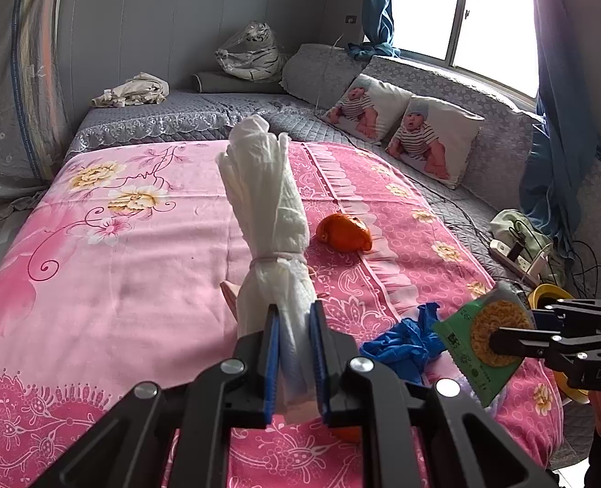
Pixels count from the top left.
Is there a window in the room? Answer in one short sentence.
Yes, there is a window in the room.
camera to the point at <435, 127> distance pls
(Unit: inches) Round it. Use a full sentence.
Looking through the camera, the point at <435, 127> is about 42 inches away.
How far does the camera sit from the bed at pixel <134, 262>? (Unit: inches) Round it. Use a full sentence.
The z-distance from the camera to the bed at pixel <134, 262> is 11 inches.
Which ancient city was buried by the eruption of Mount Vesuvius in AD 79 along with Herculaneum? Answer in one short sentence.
The city of Pompeii was buried by the eruption.
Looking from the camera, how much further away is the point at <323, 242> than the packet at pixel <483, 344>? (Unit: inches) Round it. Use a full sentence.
The depth of the point at <323, 242> exceeds that of the packet at pixel <483, 344> by 8 inches.
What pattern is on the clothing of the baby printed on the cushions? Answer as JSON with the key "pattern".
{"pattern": "stripes"}
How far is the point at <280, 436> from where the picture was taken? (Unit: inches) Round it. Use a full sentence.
Relative to the camera, the point at <280, 436> sits at a depth of 7 inches.
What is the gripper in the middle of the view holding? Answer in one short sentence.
It is holding a bunched-up, soft white bundle.
